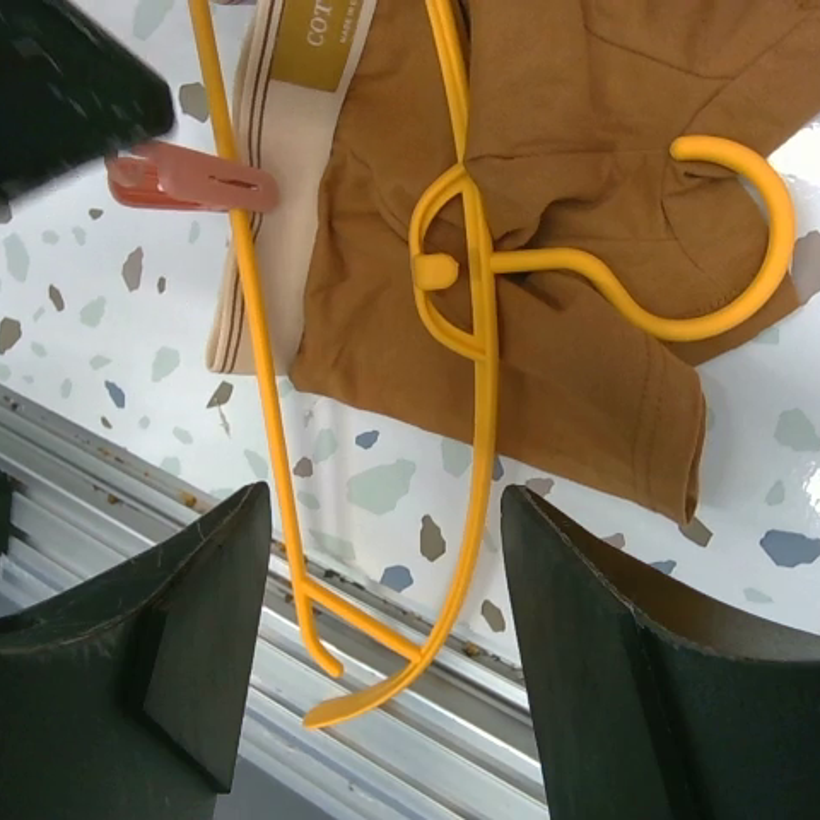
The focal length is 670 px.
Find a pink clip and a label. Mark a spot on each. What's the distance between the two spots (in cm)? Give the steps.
Pink clip: at (169, 178), depth ≈ 19.3 cm
Label: at (318, 29), depth ≈ 21.3 cm
Offset across the image ≈ 6.8 cm
Depth offset = 21.3 - 19.3 = 2.0 cm
Distance = sqrt(offset across the image^2 + depth offset^2) = sqrt(6.8^2 + 2.0^2) = 7.1 cm
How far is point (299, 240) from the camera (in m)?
0.259
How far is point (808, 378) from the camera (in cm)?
20.4
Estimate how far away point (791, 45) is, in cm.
17.6
